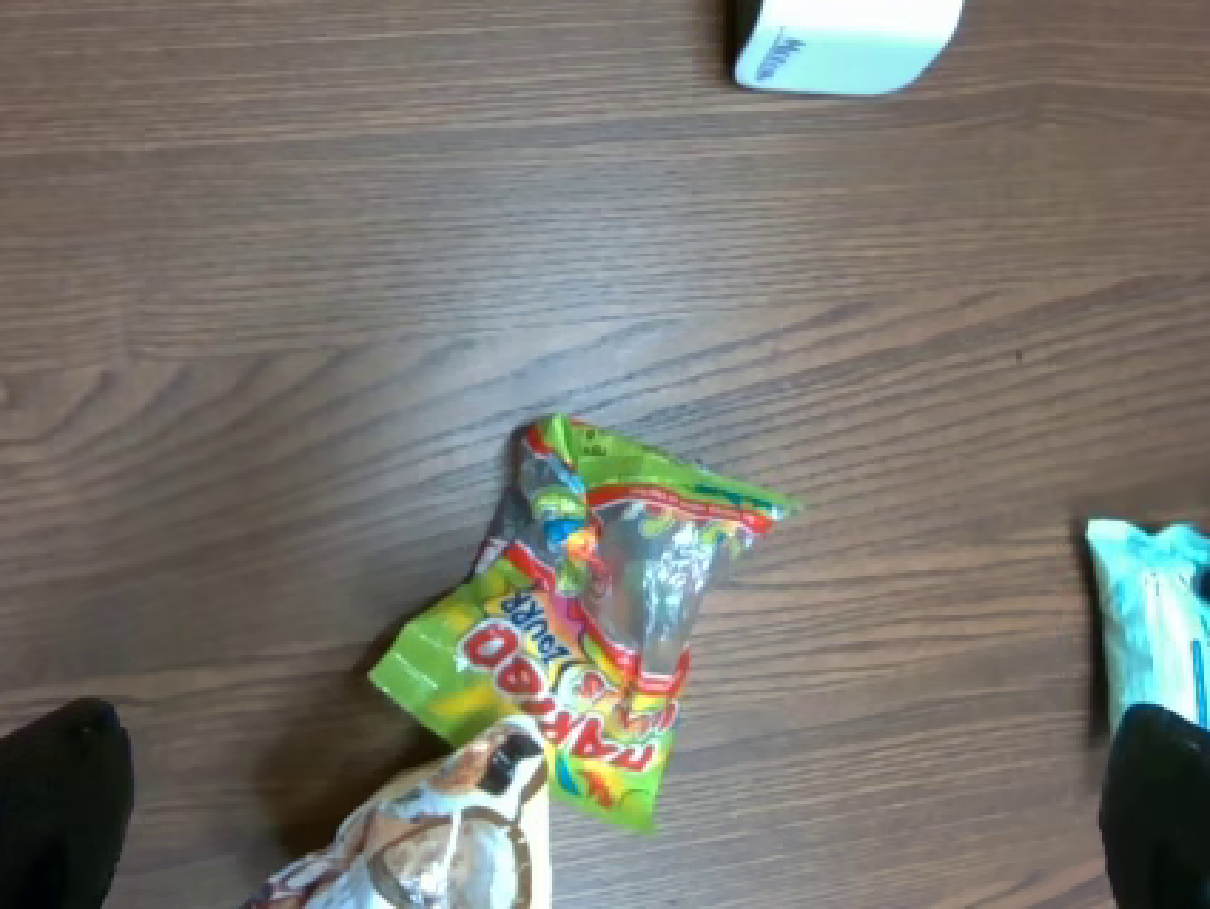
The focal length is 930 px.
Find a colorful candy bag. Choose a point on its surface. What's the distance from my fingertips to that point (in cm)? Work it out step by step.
Where the fingertips would meet: at (597, 755), depth ~ 9.5 cm
Colorful candy bag: at (553, 639), depth ~ 36.8 cm
Forward = object depth - fingertip depth = 36.8 - 9.5 = 27.3 cm
Right of the fingertips ~ -2.0 cm
Down from the fingertips ~ 5.0 cm
Total distance = sqrt(forward**2 + right**2 + down**2) = sqrt(27.3**2 + (-2.0)**2 + 5.0**2) = 27.8 cm
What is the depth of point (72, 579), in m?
0.371
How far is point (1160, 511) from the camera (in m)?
0.471
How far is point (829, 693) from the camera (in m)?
0.431
